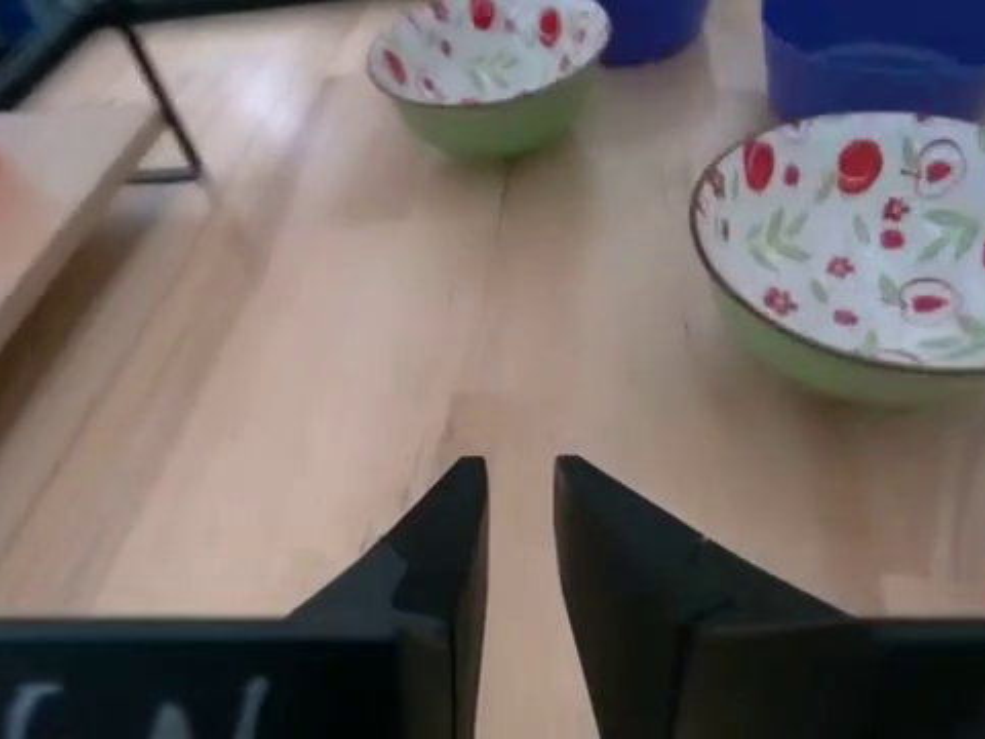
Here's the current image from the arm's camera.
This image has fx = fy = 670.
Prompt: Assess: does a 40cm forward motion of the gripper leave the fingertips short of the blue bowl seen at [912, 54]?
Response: No.

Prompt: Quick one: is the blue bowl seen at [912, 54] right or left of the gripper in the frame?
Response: Right.

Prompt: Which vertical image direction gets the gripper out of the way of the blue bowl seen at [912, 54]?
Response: Down.

